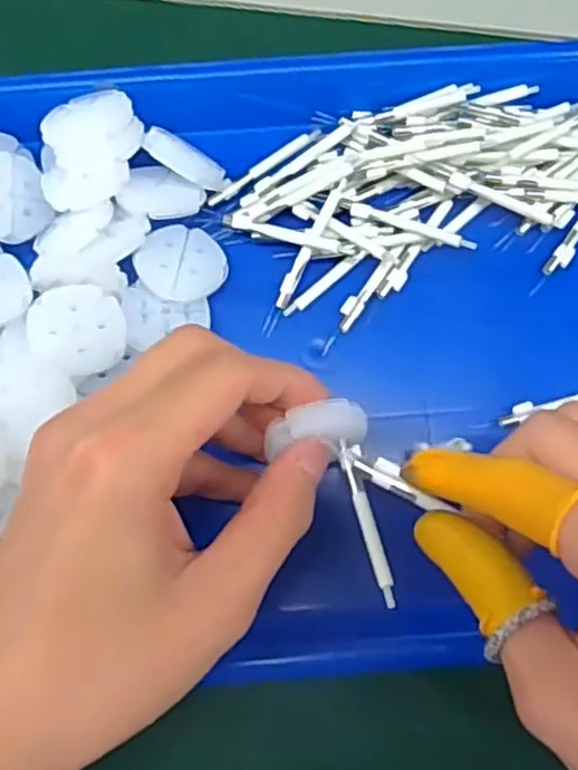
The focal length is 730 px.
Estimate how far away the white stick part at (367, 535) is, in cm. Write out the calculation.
Edge pixels: (347, 446), (390, 610)
True size: about 5.5 cm
Size in the image = sqrt((390 - 347)^2 + (610 - 446)^2) = 170 px
Depth = focal length * true size / size in the image = 730 * 5.5 / 170 = 23.6 cm
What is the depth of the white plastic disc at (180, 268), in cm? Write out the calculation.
Edge pixels: (132, 263), (228, 263)
True size: about 3.9 cm
Size in the image = 228 - 132 = 96 px
Depth = focal length * true size / size in the image = 730 * 3.9 / 96 = 29.7 cm
